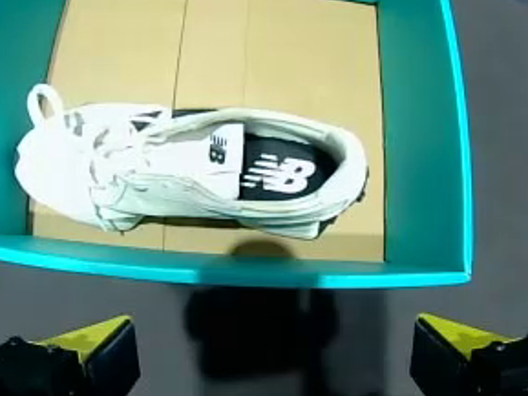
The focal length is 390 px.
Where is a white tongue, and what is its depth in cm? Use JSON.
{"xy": [212, 157], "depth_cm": 25.5}
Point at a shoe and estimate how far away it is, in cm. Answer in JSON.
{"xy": [110, 165], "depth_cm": 25.9}
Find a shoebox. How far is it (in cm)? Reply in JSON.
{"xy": [183, 0], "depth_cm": 37.3}
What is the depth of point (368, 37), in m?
0.394
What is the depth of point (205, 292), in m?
0.342
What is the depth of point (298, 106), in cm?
37.3
